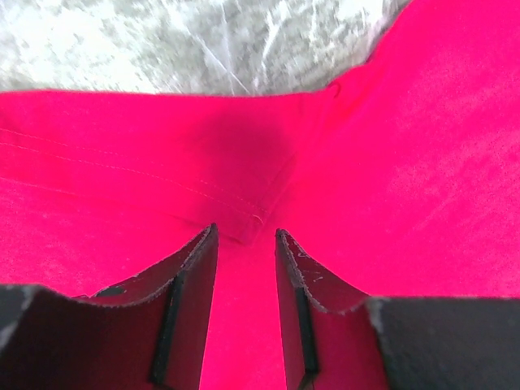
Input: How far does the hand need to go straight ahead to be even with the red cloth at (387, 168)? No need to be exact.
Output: 2 inches
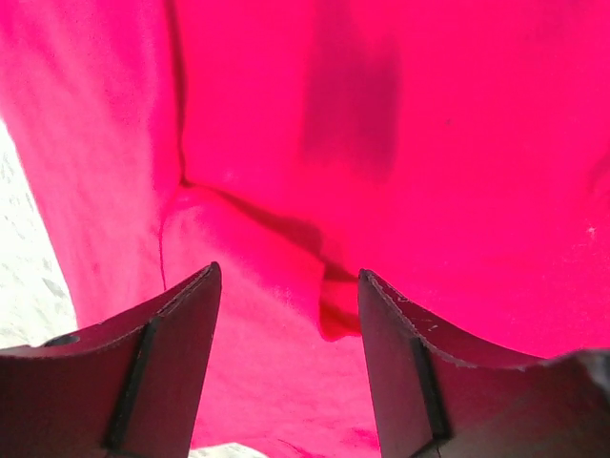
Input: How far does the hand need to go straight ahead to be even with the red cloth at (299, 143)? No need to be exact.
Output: 3 inches
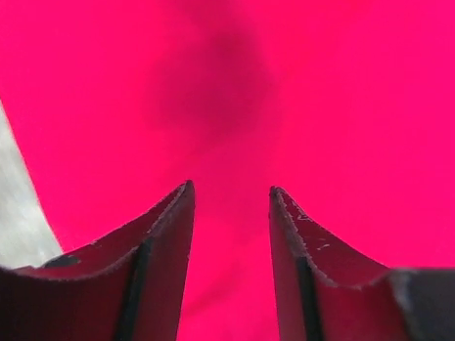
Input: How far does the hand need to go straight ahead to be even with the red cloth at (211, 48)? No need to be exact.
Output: 3 inches
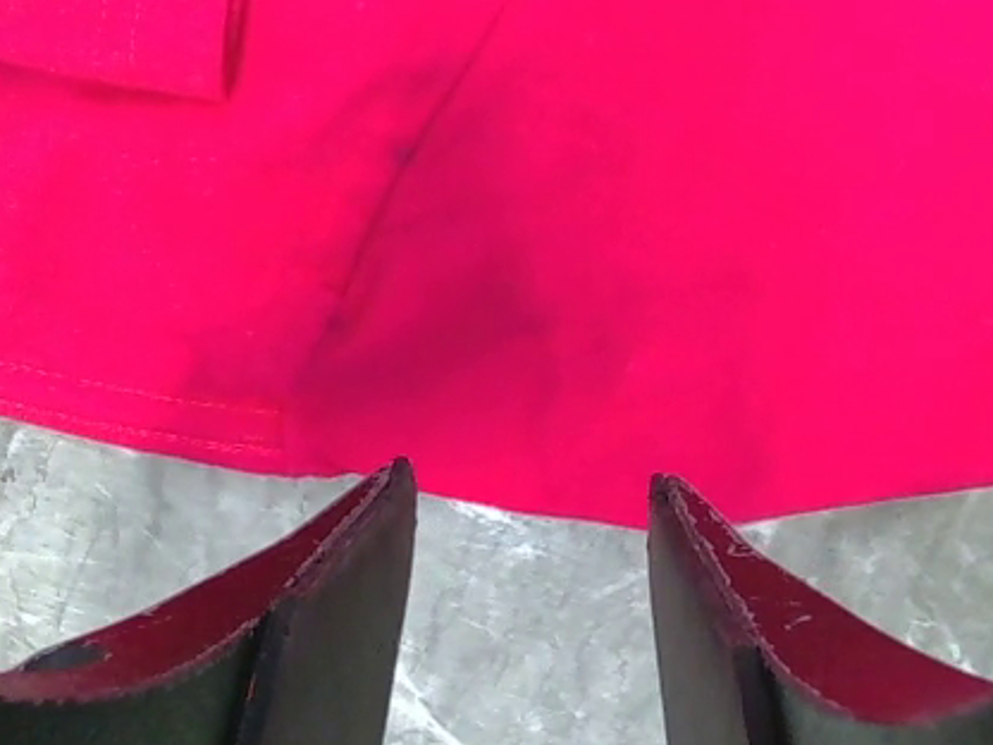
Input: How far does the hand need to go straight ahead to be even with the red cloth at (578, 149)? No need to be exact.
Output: 3 inches
